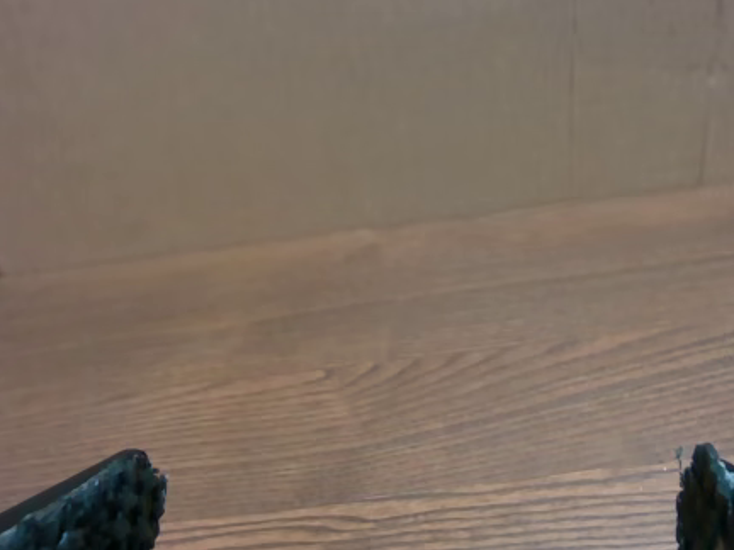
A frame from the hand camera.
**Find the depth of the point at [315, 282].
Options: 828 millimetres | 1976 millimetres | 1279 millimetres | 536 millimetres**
536 millimetres

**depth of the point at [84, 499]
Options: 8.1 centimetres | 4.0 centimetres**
8.1 centimetres

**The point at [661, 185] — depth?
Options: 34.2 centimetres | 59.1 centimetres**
59.1 centimetres

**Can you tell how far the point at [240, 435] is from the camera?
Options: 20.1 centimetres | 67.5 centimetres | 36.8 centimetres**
36.8 centimetres

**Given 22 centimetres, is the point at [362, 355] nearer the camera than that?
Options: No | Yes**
No

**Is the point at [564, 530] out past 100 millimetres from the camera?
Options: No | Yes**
Yes

